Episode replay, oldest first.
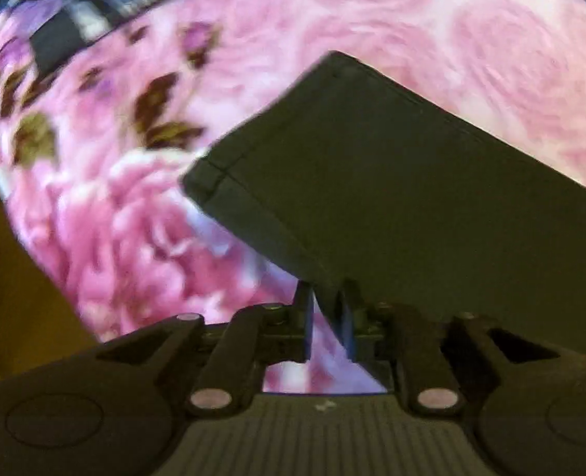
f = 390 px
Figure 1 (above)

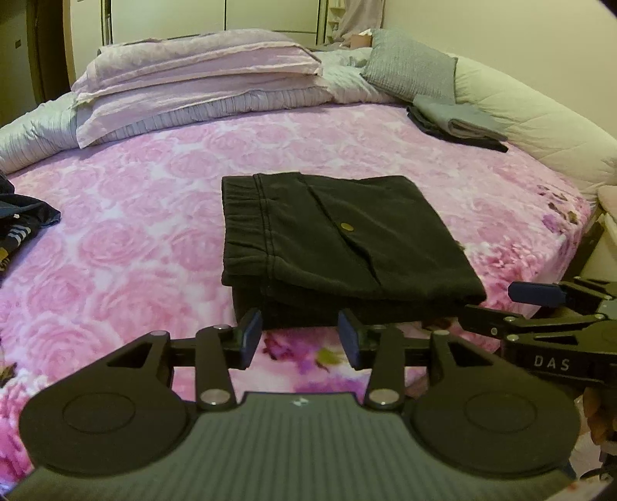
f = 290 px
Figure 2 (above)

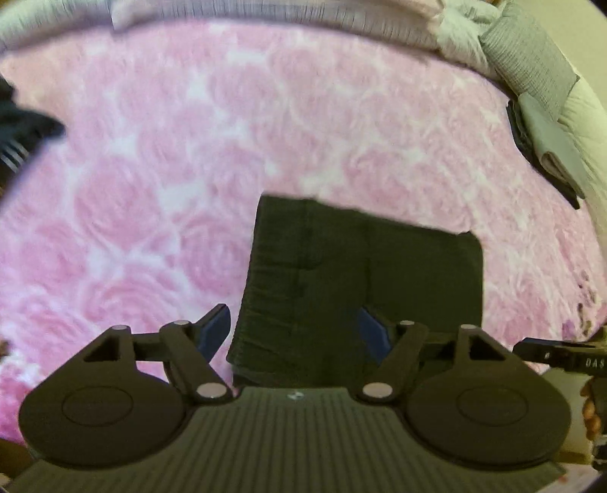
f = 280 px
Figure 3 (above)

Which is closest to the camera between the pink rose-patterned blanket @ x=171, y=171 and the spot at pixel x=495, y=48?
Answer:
The pink rose-patterned blanket @ x=171, y=171
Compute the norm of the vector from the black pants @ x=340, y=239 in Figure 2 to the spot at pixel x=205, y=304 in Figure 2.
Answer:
0.152 meters
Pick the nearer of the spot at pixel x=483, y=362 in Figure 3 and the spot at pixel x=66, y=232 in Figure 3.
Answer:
The spot at pixel x=483, y=362 in Figure 3
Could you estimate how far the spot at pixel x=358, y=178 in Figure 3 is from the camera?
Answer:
0.351 meters
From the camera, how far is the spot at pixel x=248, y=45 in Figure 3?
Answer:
0.420 meters
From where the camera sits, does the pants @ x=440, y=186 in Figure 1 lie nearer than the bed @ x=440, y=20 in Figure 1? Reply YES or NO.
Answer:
YES
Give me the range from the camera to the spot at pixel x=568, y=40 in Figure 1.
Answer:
0.215 meters
